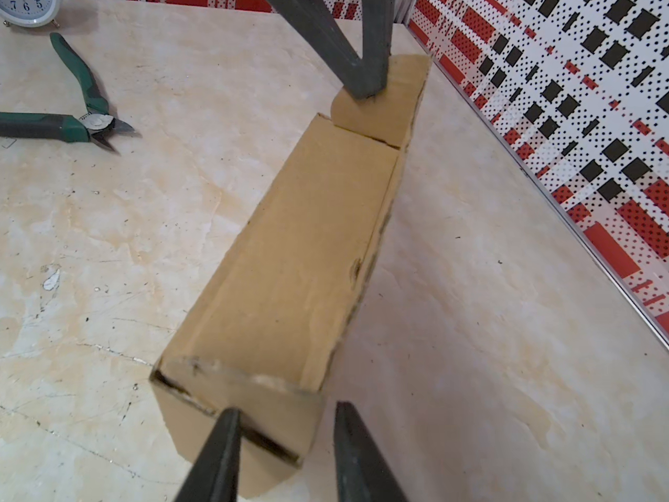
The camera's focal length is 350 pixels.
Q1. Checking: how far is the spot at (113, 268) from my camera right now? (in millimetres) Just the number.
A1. 257

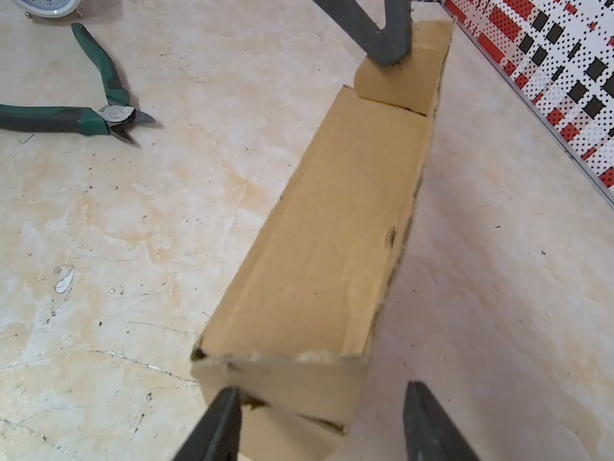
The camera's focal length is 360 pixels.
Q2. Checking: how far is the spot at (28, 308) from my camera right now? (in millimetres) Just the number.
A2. 256

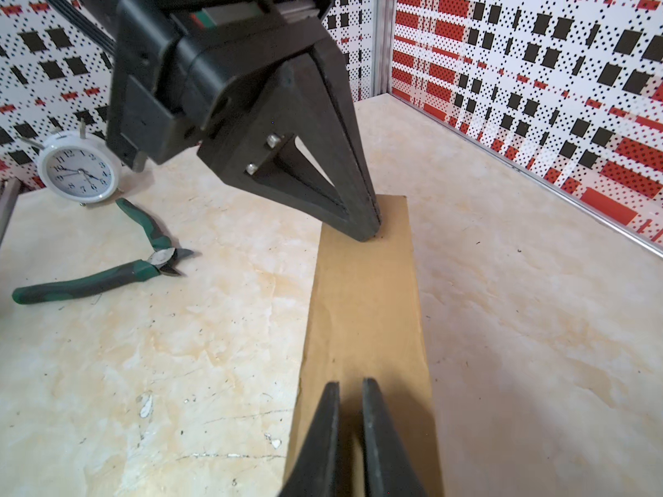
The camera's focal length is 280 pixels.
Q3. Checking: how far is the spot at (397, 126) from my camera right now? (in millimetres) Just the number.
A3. 542

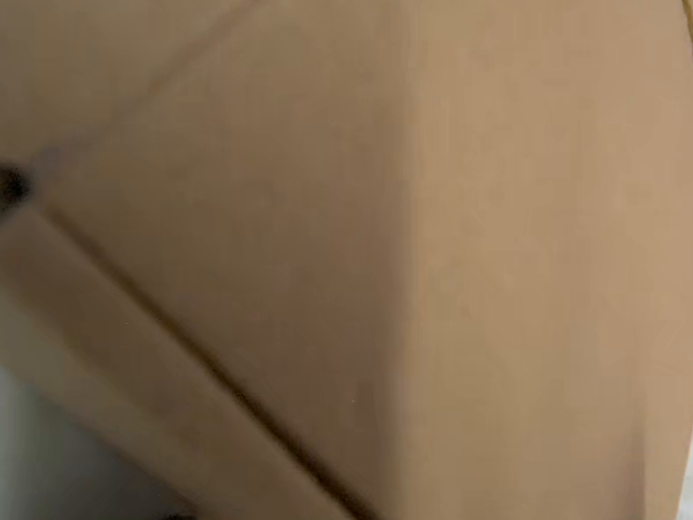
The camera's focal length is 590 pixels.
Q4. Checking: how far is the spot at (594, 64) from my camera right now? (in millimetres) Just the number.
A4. 105

